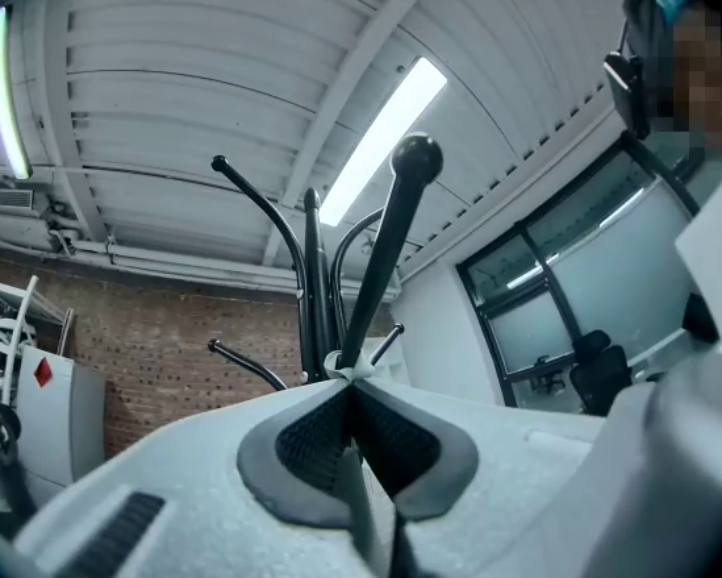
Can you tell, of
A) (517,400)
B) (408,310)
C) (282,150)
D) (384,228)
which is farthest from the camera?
(408,310)

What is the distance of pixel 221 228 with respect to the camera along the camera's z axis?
5.357 feet

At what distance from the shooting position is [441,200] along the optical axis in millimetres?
1886

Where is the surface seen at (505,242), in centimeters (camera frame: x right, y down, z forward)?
(178.3, -55.3, 212.2)

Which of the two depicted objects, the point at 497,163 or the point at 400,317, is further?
the point at 400,317

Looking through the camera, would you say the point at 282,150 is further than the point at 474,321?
No

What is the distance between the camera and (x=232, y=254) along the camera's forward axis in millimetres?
1988

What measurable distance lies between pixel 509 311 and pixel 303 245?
248.2 centimetres

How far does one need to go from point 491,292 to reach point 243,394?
2.99 metres

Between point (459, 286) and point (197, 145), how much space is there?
2892 millimetres

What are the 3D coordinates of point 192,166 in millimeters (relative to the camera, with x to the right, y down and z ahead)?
(-1245, -913, 1040)

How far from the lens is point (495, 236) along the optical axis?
2132 mm

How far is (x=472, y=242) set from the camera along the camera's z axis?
2.19 meters

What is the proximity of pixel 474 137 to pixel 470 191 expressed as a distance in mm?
618

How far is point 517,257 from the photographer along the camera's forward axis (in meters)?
2.04

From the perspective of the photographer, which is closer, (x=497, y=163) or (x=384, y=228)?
(x=384, y=228)

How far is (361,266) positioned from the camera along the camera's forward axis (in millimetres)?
2723

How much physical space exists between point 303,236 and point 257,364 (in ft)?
6.37

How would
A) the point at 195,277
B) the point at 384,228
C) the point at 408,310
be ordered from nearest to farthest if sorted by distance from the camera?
the point at 384,228 → the point at 195,277 → the point at 408,310

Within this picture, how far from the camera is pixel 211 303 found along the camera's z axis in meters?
1.74

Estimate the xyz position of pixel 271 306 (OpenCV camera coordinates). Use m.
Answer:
(-1.011, 0.198, 2.117)

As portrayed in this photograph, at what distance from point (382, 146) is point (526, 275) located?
2.13m

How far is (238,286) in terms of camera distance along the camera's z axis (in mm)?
1931
